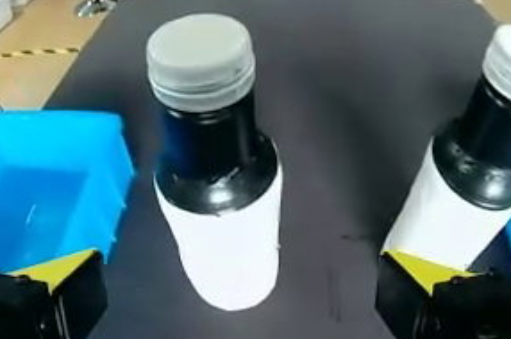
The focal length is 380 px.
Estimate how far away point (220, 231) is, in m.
0.168
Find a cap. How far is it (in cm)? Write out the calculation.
Pixel: (201, 56)
Edge pixels: (147, 63), (254, 63)
Apparent span = 254 − 147 = 107 px
Real span ≈ 3.8 cm
Distance = focal length × real span / apparent span = 380 × 3.8 / 107 = 13.5 cm
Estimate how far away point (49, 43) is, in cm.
200.8
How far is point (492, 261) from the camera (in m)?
0.253
